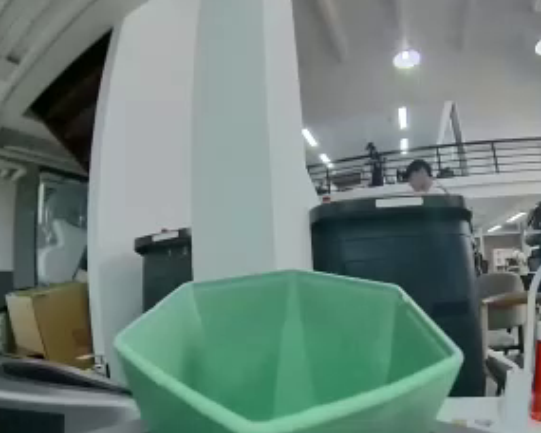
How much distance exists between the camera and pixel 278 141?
63.3 centimetres

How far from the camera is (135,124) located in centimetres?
145.1

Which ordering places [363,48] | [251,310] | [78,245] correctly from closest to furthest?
[251,310], [78,245], [363,48]

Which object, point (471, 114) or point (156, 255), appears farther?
point (471, 114)

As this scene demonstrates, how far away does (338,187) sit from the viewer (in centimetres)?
571.1

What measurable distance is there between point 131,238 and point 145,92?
0.814m

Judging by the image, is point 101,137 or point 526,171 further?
point 526,171

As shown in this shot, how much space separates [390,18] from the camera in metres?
4.207

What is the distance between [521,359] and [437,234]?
2.682ft

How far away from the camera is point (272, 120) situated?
2.031 feet

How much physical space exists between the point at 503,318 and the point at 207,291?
1.488m

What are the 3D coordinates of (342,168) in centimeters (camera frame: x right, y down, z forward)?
(147.2, -102.4, 587.0)

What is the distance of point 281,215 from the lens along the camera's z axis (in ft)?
1.961

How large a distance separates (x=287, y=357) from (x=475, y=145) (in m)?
6.535

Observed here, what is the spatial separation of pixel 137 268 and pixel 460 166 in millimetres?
5982

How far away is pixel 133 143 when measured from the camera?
142.9cm

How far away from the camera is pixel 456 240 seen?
2.397ft

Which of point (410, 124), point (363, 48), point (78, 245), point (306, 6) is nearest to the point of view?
point (78, 245)

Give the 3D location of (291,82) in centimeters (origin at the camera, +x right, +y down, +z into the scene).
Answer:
(5.5, -38.1, 80.0)

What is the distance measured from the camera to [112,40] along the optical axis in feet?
4.746

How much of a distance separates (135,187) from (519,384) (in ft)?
5.311

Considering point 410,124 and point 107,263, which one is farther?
point 410,124

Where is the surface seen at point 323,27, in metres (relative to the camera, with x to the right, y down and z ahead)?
(0.814, -3.137, 4.414)
